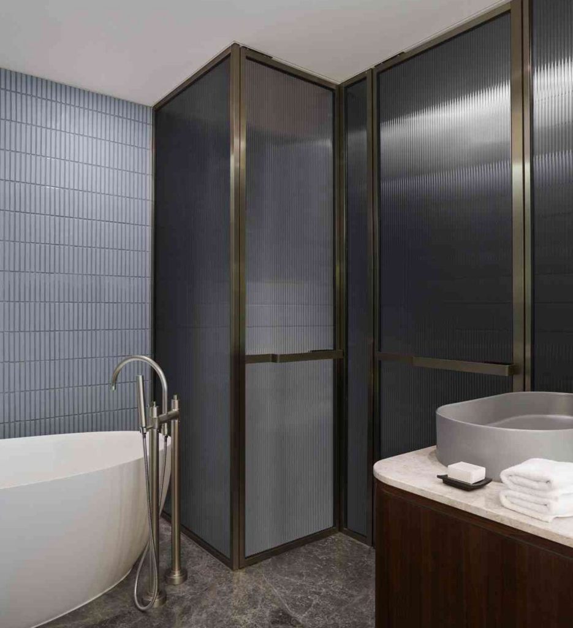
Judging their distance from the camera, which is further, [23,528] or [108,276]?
[108,276]

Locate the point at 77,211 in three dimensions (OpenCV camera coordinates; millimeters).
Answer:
(-1201, -586, 2977)

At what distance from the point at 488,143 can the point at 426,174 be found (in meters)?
0.33

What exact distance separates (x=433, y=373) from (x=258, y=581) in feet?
4.17

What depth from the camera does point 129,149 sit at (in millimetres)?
3199

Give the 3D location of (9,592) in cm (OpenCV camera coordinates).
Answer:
(-103, 104, 193)

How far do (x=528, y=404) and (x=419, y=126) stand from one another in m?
1.37

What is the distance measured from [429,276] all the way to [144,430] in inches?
57.2

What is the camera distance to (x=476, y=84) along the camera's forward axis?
2.22 meters

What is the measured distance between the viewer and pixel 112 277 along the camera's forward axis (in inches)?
122

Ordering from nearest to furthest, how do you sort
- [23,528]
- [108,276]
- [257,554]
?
1. [23,528]
2. [257,554]
3. [108,276]

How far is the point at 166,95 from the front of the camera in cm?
311

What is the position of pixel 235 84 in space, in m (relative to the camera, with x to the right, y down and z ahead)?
(-0.25, -1.11, 2.52)

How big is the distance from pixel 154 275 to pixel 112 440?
106cm

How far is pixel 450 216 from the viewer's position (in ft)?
7.64

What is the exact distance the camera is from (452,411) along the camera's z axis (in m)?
1.86

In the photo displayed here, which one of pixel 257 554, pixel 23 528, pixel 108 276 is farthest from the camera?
pixel 108 276

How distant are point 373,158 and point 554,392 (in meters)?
1.45

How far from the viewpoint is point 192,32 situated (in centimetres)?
238

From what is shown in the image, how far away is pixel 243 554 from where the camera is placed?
2.56 meters

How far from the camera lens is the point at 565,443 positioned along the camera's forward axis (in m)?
1.48

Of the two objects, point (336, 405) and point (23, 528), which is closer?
point (23, 528)

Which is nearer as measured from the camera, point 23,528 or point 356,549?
point 23,528
